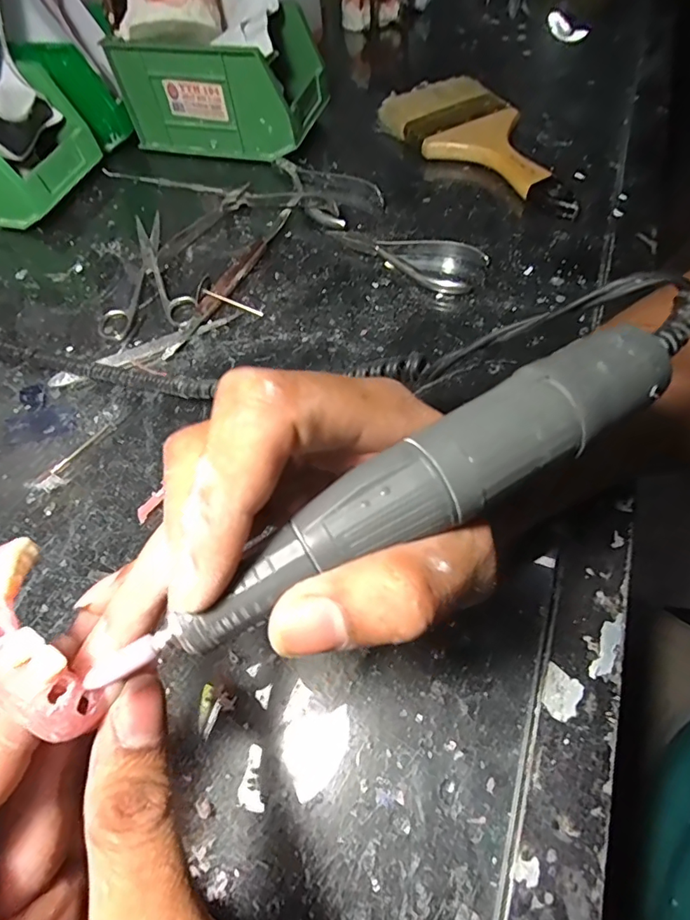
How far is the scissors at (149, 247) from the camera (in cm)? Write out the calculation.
Edges: (157, 211), (114, 342)
Real size across the view ≈ 10.7 cm
Apparent size = √((157 - 114)² + (342 - 211)²) = 138 px
Focal length ≈ 480 px
Distance from the camera = focal length · real size / apparent size = 480 · 10.7 / 138 = 37.2 cm
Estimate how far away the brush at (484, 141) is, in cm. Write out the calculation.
Edges: (377, 113), (578, 202)
Real size across the view ≈ 19.5 cm
Apparent size = √((578 - 377)² + (202 - 113)²) = 220 px
Distance from the camera = focal length · real size / apparent size = 480 · 19.5 / 220 = 42.5 cm
